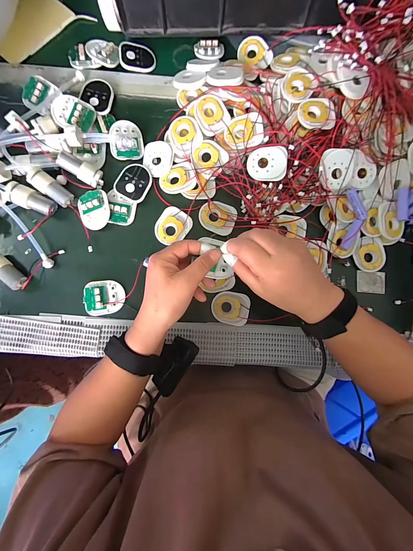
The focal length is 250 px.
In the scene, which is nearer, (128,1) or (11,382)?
(128,1)

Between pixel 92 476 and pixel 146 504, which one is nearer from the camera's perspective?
pixel 146 504

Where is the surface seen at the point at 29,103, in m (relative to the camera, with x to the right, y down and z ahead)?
(-0.271, -0.263, 0.382)

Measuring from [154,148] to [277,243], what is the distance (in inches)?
10.40

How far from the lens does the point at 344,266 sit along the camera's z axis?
0.400 m

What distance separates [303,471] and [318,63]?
21.43 inches

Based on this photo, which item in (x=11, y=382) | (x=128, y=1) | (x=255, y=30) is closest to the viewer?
(x=128, y=1)

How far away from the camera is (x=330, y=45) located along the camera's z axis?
37.6 cm

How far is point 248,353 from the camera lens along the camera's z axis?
0.384m

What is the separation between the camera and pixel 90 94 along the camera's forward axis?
38.8cm

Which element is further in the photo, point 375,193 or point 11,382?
point 11,382

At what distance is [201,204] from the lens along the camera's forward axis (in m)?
0.394

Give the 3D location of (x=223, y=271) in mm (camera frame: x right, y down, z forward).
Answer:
(22, -5, 318)

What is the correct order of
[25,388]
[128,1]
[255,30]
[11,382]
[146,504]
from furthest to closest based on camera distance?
[25,388], [11,382], [255,30], [128,1], [146,504]

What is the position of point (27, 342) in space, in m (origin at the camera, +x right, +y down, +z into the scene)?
(-0.258, 0.096, 0.359)

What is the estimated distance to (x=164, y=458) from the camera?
0.247 meters

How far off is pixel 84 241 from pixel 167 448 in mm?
296

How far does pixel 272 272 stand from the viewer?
24.5 centimetres

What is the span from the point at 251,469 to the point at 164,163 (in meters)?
0.402

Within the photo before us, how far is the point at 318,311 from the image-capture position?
0.269 meters

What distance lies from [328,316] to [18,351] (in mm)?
418

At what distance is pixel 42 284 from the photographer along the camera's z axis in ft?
1.221

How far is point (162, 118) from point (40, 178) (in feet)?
0.689
